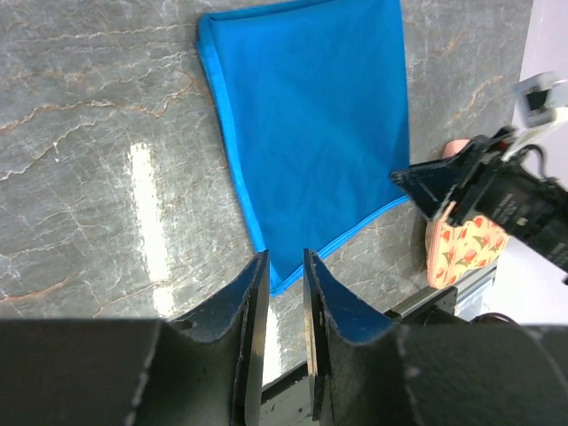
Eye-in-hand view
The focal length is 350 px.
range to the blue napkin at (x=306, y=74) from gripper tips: 0.225 metres
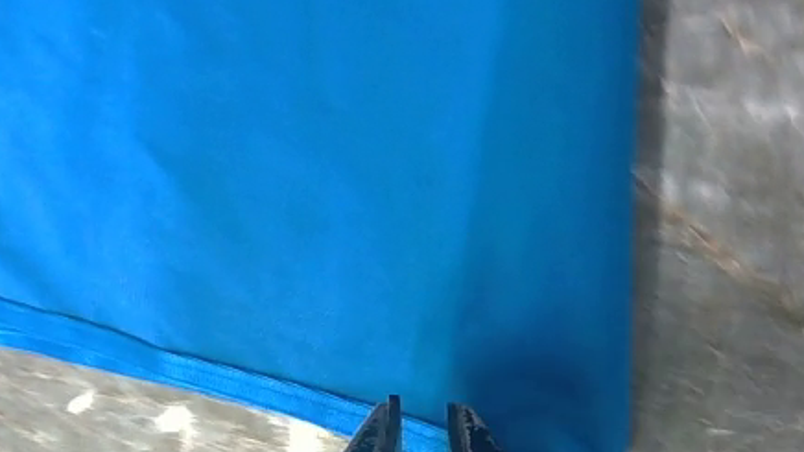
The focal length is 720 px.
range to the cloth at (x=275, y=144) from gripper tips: 0.072 metres
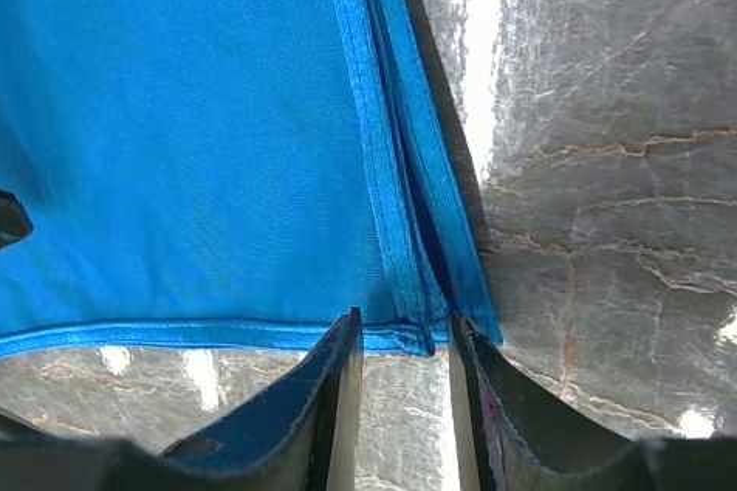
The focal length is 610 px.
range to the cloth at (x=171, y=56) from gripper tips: 0.097 metres
